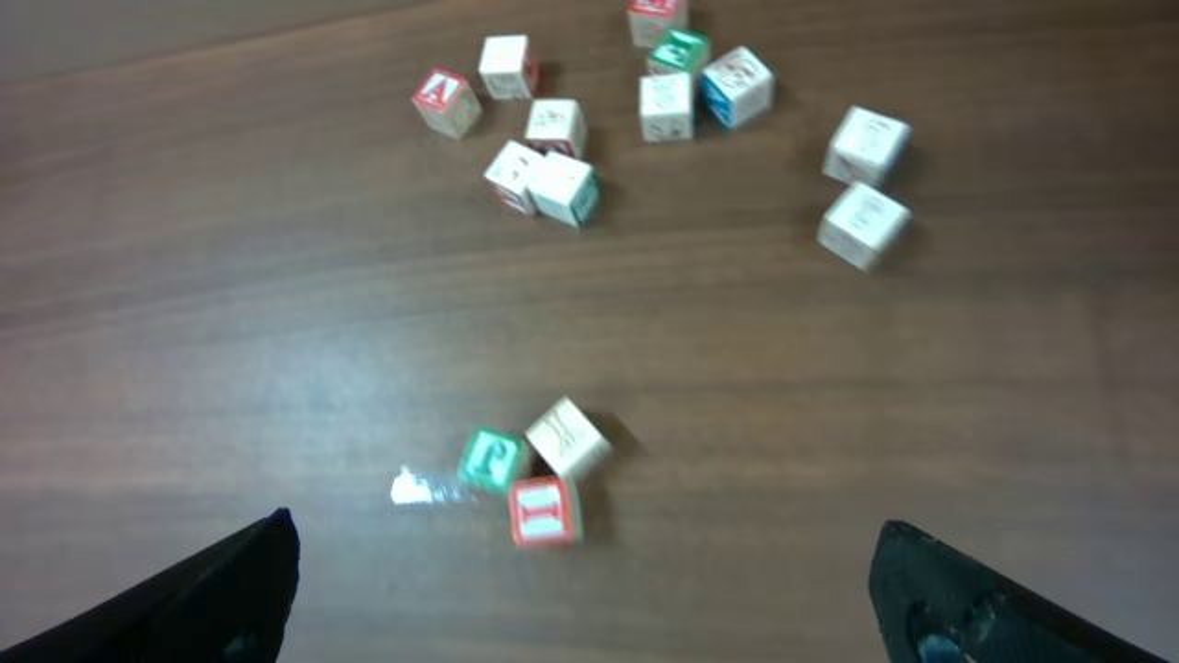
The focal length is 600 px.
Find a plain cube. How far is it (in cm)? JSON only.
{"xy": [866, 220], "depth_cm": 31.7}
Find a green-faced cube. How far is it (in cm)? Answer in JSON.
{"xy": [498, 459], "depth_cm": 31.4}
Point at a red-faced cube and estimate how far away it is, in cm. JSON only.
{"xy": [448, 107], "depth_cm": 40.7}
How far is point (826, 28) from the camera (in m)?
0.39
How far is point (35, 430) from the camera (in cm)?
42.0
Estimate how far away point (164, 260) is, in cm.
44.8
